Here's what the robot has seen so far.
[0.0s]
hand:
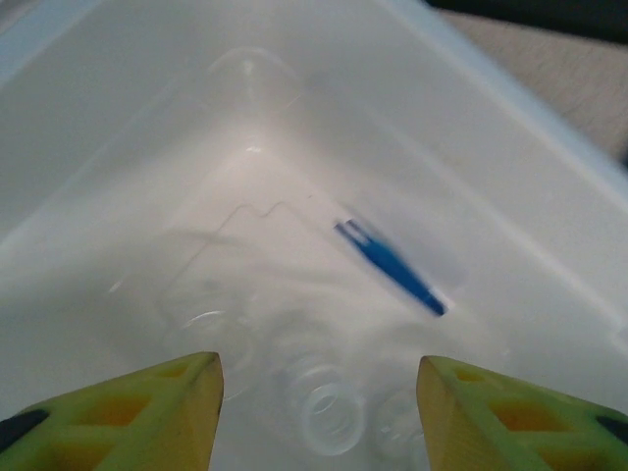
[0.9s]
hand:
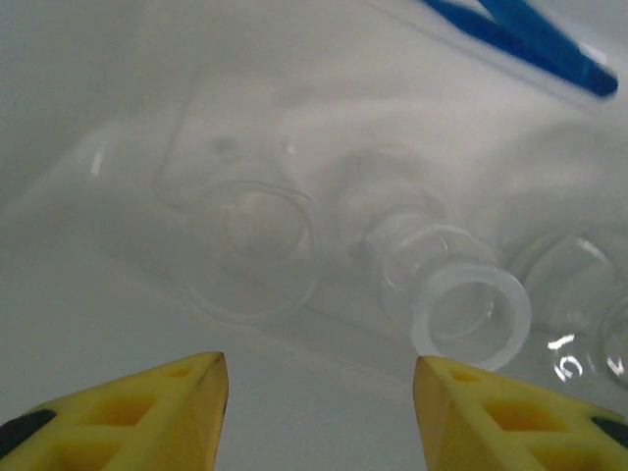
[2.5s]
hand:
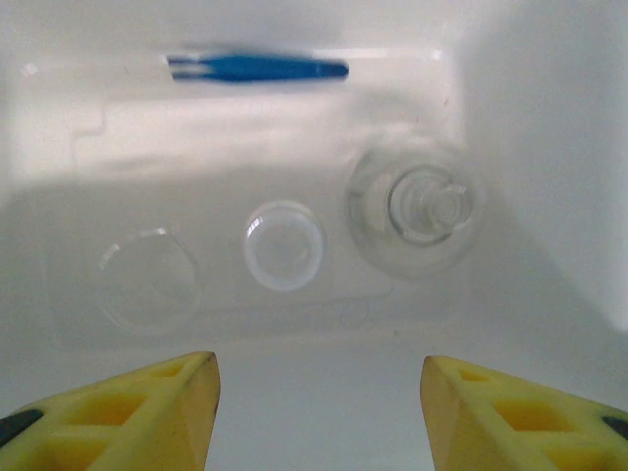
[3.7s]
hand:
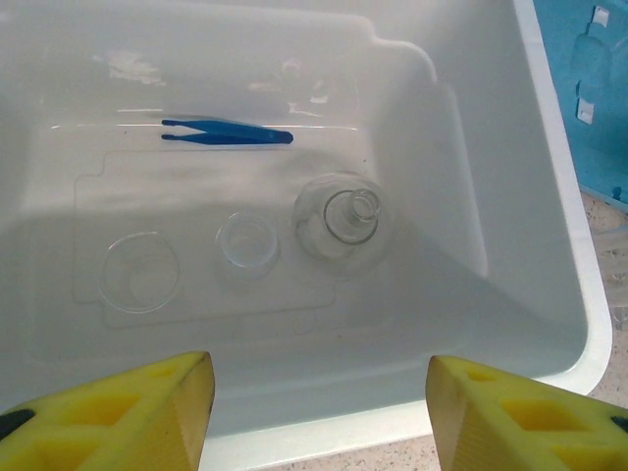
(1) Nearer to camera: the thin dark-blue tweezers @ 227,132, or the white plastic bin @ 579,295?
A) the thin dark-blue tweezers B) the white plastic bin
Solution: B)
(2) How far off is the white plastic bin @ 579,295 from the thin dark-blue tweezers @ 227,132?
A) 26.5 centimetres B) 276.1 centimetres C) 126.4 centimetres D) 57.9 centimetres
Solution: A)
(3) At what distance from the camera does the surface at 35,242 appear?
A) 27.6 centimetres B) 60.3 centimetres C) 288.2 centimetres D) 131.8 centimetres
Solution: A)
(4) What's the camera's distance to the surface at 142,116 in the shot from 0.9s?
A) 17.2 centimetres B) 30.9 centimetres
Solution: A)
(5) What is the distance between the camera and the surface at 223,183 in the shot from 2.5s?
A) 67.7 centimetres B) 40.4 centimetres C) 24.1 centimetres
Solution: C)
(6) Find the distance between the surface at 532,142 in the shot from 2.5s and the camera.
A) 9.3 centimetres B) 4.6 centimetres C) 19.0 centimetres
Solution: C)
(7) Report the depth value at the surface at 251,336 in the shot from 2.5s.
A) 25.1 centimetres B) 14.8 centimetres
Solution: A)
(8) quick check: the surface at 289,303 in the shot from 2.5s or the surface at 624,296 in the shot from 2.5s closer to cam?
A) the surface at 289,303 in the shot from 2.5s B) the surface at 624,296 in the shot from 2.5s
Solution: B)
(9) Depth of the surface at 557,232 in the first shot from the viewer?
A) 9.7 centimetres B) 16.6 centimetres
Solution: B)
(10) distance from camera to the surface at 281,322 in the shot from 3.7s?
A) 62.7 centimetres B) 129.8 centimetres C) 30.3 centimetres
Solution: C)
